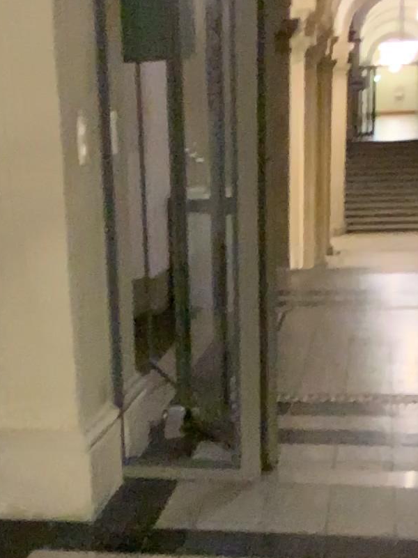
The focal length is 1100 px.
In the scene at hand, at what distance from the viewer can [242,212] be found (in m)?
3.69

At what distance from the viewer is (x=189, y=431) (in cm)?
423

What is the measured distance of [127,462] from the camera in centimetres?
393

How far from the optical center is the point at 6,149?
329 cm

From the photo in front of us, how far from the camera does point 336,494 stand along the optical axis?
3.56 metres

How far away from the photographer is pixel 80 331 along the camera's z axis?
342cm

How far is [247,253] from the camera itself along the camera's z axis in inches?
149

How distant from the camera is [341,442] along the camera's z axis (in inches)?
162
